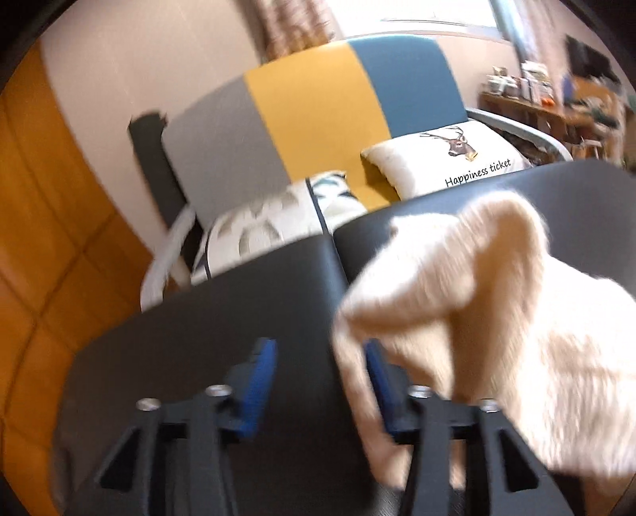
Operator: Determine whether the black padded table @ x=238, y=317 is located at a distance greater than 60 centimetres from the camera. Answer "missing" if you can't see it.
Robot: Nope
